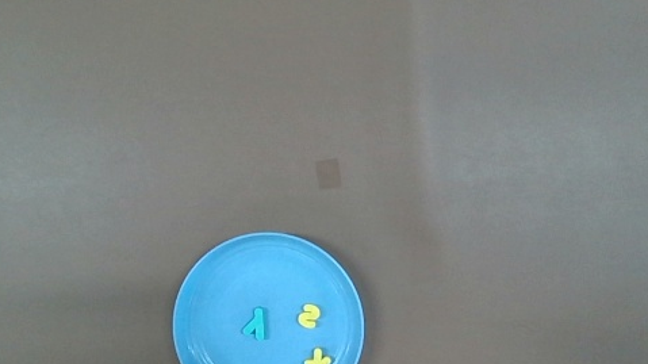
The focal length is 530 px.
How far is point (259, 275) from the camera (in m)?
0.555
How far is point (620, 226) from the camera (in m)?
0.538
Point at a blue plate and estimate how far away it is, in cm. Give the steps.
Location: (269, 314)
Edges: (173, 327), (363, 327)
Apparent span = 363 − 173 = 190 px
Physical span ≈ 19.7 cm
Distance = focal length × physical span ÷ apparent span = 530 × 19.7 ÷ 190 = 55.0 cm
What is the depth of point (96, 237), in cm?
56.5
